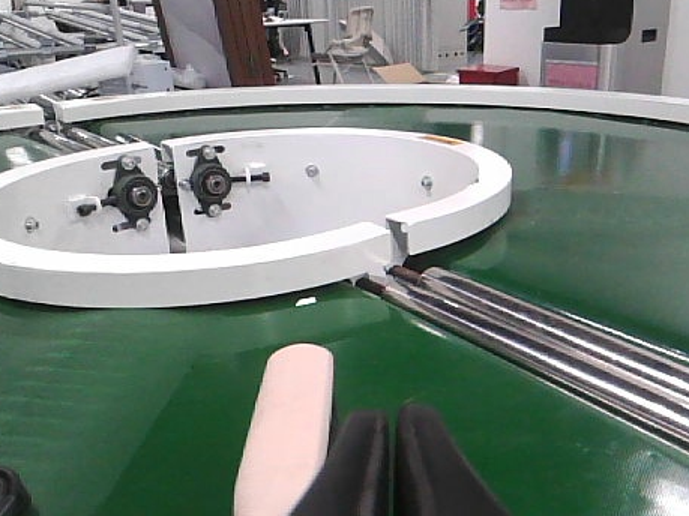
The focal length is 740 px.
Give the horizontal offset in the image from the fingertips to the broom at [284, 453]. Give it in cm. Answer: left: 4.3 cm
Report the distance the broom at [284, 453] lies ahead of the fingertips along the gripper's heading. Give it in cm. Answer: 17.7 cm
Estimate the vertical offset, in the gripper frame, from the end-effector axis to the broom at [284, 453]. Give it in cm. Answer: down: 11.9 cm
